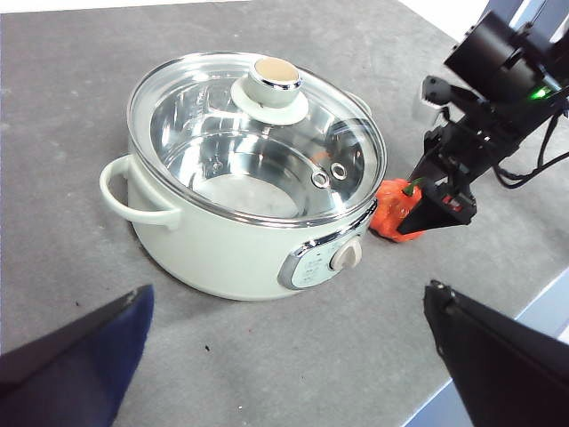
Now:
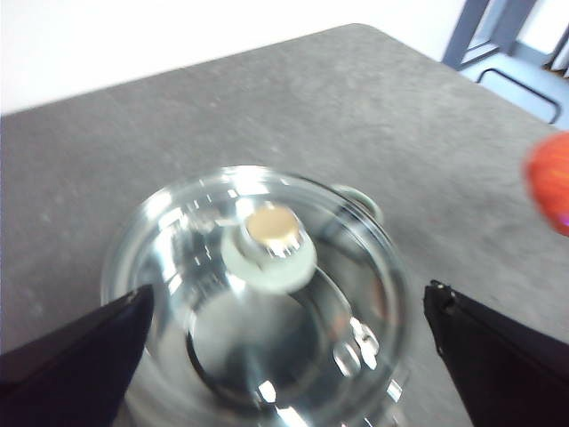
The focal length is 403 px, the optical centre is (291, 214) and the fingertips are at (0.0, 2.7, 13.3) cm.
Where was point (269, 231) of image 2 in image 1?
[273, 76]
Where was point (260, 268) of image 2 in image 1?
[260, 105]
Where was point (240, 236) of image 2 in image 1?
[248, 80]
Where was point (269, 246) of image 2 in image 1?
[271, 81]
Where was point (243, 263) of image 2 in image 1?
[248, 101]
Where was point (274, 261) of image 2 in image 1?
[273, 100]
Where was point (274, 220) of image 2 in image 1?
[278, 68]
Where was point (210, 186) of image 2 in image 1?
[228, 61]
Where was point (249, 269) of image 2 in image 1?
[252, 104]
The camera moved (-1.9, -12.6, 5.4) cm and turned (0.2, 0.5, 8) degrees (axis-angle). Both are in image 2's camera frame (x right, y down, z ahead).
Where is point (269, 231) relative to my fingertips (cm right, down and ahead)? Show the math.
Match in image 1: (273, 76)
Lens distortion: small
Corrected for the turn = (273, 76) rotated by (-0.2, -0.5, -8) degrees = (251, 82)
Parallax in y = 82 - 231 = -149 px
Pixels from centre = 82 - 214 = -132 px
Depth = (focal length * move down - pixels from centre * move ahead) / parallax = (403 * (-12.6) - (-132) * 5.4) / (-149) = (-5077.8 - (-712.8)) / (-149) = -4365 / (-149) = 29.3 cm
Right of the camera = (x - centre x) * depth / focal length = (269 - 291) * 29.3 / 403 = -1.6 cm
Down from the camera = (y - centre y) * depth / focal length = (231 - 214) * 29.3 / 403 = 1.2 cm
From the fingertips = (right, down, depth) - fingertips = (-1.6, 1.2, 29.3) - (0.0, 2.7, 13.3) = (-1.6, -1.5, 16.0) cm
Between the fingers? no
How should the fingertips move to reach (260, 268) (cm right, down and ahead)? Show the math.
Match in image 1: (260, 105)
Lens distortion: small
Corrected for the turn = (260, 105) rotated by (-0.2, -0.5, -8) degrees = (242, 112)
Parallax in y = 112 - 268 = -156 px
Pixels from centre = 112 - 214 = -102 px
Depth = (focal length * move down - pixels from centre * move ahead) / parallax = (403 * (-12.6) - (-102) * 5.4) / (-156) = (-5077.8 - (-550.8)) / (-156) = -4527 / (-156) = 29.0 cm
Right of the camera = (x - centre x) * depth / focal length = (260 - 291) * 29.0 / 403 = -2.2 cm
Down from the camera = (y - centre y) * depth / focal length = (268 - 214) * 29.0 / 403 = 3.9 cm
From the fingertips = (right, down, depth) - fingertips = (-2.2, 3.9, 29.0) - (0.0, 2.7, 13.3) = (-2.2, 1.2, 15.7) cm
Between the fingers? no
